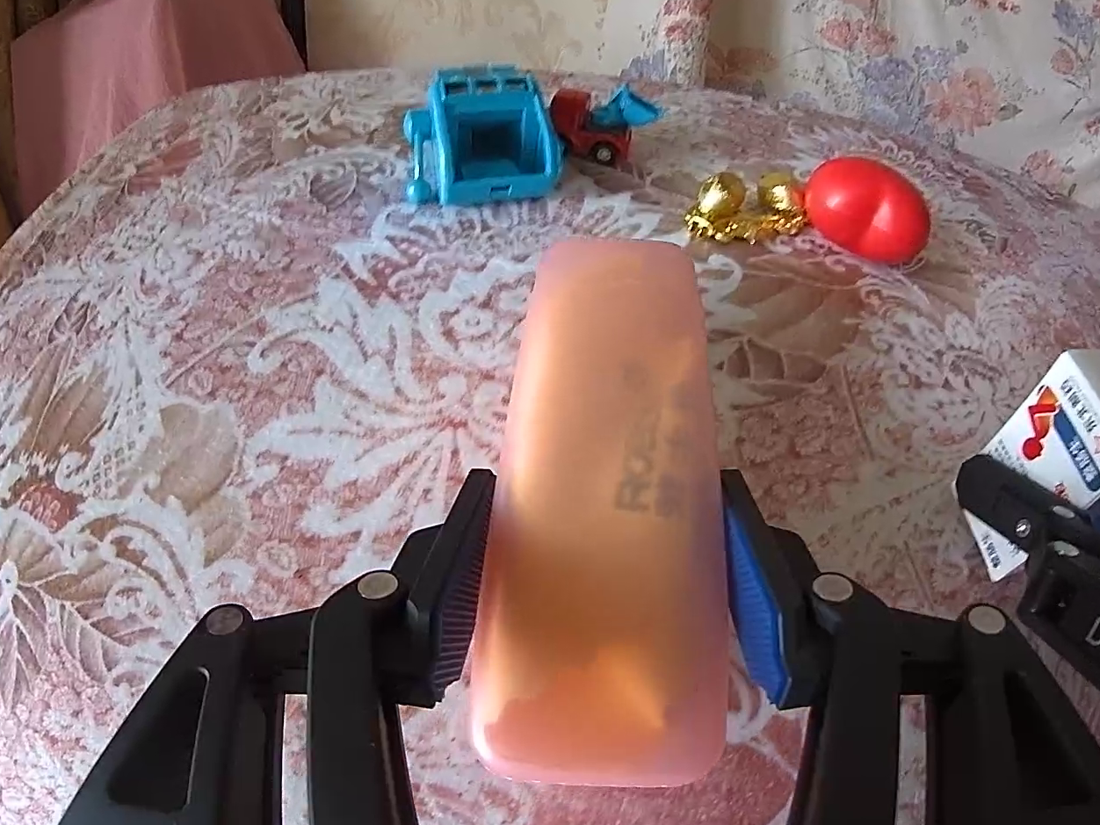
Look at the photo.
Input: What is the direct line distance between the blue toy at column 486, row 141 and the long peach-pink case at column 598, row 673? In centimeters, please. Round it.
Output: approximately 23 centimeters
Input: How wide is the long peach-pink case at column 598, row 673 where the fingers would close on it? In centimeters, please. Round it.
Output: approximately 4 centimeters
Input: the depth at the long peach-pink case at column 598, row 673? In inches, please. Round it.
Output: approximately 3 inches
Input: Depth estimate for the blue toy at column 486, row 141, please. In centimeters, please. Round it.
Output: approximately 25 centimeters
